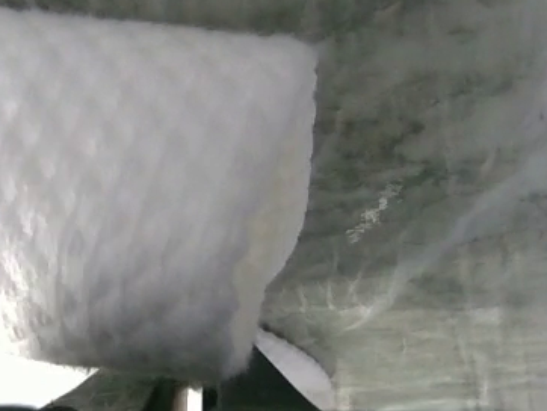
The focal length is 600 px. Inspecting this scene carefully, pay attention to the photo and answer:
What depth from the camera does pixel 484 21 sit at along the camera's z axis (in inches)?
3.08

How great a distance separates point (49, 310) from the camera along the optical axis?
6.2cm

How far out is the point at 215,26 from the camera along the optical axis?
80mm

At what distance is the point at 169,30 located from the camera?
7.2 centimetres

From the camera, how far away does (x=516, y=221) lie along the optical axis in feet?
0.377

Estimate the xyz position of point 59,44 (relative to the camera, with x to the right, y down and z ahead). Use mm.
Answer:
(-25, -19, 68)

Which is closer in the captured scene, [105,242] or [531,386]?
[105,242]

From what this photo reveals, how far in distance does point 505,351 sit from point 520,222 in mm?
67

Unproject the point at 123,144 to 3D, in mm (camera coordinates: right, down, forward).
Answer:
(-16, -7, 63)

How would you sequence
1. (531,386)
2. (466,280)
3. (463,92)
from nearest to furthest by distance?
(463,92)
(466,280)
(531,386)

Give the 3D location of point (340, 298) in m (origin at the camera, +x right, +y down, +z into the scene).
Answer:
(0.016, 0.023, 0.147)

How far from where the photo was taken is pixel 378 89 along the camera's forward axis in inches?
3.50

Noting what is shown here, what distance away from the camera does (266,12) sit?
0.078 m

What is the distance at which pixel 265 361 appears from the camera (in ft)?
0.314

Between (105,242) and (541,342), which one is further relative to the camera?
(541,342)

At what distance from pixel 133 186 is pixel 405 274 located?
87mm

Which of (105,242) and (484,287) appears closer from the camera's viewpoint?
(105,242)

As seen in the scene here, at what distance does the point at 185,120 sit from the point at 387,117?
4.0 centimetres

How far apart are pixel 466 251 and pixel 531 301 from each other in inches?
1.16

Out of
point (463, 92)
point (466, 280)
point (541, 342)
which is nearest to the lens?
point (463, 92)

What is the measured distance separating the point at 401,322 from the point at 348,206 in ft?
0.183

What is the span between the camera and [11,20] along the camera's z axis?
70mm
